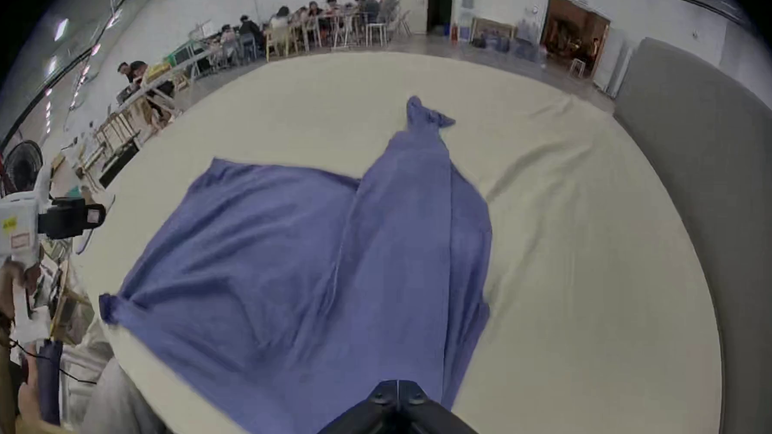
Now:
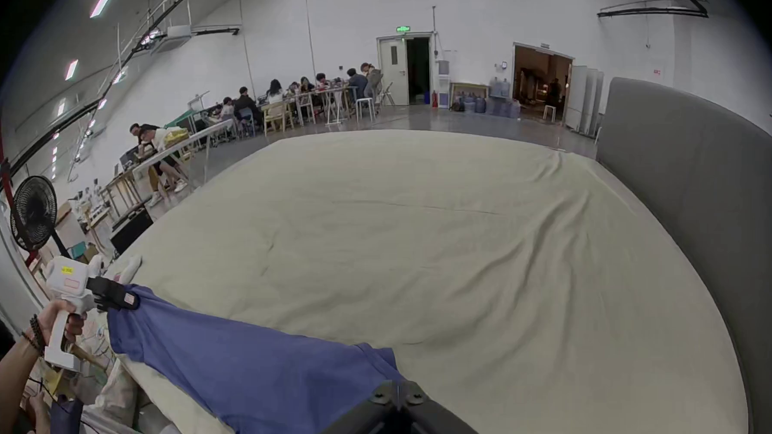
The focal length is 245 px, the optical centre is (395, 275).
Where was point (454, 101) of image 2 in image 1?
[475, 36]
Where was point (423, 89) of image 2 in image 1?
[443, 21]
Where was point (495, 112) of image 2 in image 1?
[518, 54]
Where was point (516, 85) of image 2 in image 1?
[546, 33]
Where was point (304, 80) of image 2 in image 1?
[312, 4]
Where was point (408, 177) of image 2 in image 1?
[378, 97]
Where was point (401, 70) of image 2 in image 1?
[420, 0]
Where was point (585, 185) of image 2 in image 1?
[591, 133]
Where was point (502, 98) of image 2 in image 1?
[528, 41]
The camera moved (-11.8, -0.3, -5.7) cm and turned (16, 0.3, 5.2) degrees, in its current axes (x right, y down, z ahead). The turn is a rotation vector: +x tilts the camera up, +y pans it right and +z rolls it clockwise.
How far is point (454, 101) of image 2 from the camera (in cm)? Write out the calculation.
Same point in image 1: (475, 36)
Lens distortion: too large to triangulate
Depth by eye ~ 502.5 cm
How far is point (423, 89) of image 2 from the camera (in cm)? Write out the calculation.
Same point in image 1: (443, 21)
Lens distortion: too large to triangulate
Depth by eye ~ 557.9 cm
